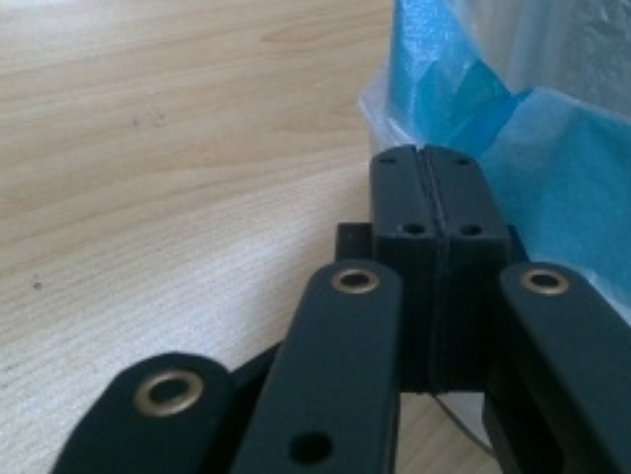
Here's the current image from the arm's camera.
camera proximity pixel (x=229, y=273) vs pixel (x=414, y=349) ... pixel (x=414, y=349)
camera proximity pixel (x=464, y=291) vs pixel (x=344, y=22) ... pixel (x=464, y=291)
camera proximity pixel (x=45, y=134) vs pixel (x=509, y=318) ... pixel (x=509, y=318)
dist pixel (x=56, y=373) to pixel (x=509, y=318) ... 16 cm
